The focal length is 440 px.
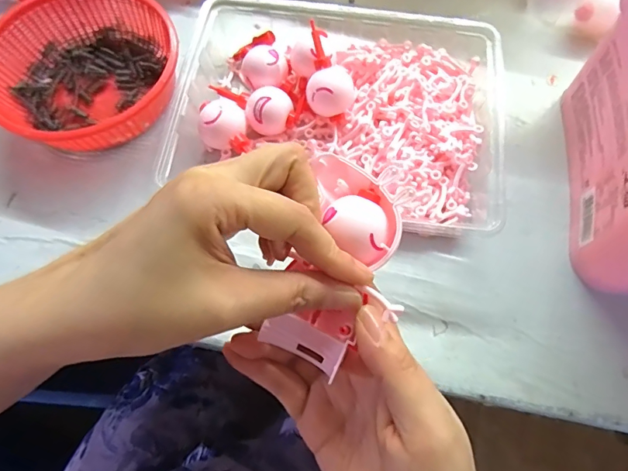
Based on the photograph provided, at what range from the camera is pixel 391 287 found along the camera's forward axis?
29.3 centimetres

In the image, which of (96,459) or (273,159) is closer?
(273,159)

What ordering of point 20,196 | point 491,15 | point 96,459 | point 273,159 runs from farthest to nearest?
1. point 96,459
2. point 491,15
3. point 20,196
4. point 273,159

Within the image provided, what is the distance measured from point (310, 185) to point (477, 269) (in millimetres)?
159

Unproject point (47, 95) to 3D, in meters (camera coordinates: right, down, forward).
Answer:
(-0.208, -0.110, 0.341)

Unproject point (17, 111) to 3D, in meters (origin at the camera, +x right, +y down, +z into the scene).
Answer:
(-0.220, -0.092, 0.325)

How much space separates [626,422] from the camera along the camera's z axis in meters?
0.268

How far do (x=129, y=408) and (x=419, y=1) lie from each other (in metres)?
0.527

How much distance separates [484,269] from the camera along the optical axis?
0.995 feet

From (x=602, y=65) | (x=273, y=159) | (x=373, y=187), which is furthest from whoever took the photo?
(x=602, y=65)

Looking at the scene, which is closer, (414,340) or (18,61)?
(414,340)

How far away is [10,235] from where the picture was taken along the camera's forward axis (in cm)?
31.6

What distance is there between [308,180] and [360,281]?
5.2 cm

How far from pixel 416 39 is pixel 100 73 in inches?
9.93

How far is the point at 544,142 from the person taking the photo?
331 millimetres

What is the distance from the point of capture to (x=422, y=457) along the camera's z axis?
0.178m

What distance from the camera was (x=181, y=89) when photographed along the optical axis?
300 millimetres

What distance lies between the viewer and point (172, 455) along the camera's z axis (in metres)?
0.468

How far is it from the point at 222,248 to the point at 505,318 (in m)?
0.203

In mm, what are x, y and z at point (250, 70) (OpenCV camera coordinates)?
(-47, -123, 319)

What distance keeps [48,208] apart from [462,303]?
30.1 centimetres

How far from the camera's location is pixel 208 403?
1.755ft

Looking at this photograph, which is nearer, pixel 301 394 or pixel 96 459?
pixel 301 394
